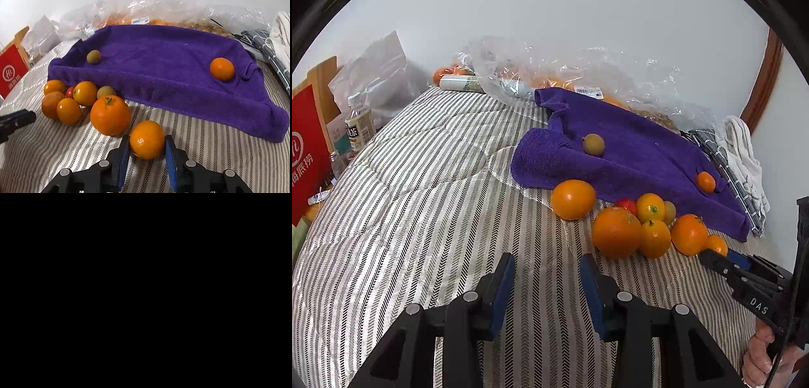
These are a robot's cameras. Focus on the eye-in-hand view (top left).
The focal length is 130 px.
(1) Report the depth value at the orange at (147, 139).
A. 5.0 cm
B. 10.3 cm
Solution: B
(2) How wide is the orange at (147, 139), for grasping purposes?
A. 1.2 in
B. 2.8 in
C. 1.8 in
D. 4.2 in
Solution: A
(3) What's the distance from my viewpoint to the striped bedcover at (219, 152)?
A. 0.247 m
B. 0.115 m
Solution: B
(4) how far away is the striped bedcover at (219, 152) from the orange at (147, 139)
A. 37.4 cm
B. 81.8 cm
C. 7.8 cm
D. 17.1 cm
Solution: C
